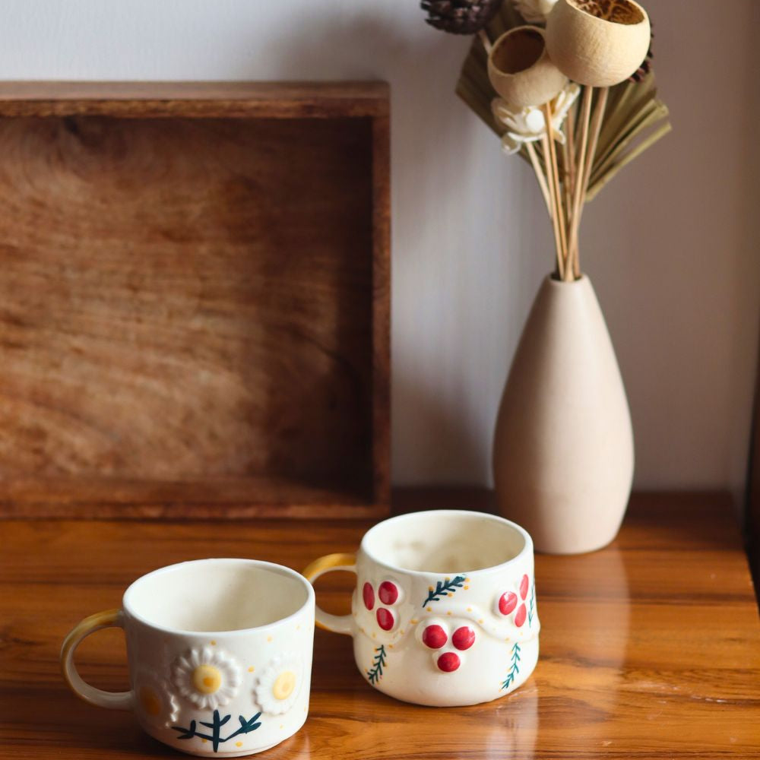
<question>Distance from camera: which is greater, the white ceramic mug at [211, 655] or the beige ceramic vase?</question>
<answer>the beige ceramic vase</answer>
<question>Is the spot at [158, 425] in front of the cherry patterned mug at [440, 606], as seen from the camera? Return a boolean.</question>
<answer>false</answer>
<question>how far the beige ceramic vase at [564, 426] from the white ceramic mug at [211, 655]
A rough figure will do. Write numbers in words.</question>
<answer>thirty-one centimetres</answer>
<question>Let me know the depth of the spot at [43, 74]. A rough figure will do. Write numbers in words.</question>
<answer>one hundred eight centimetres</answer>
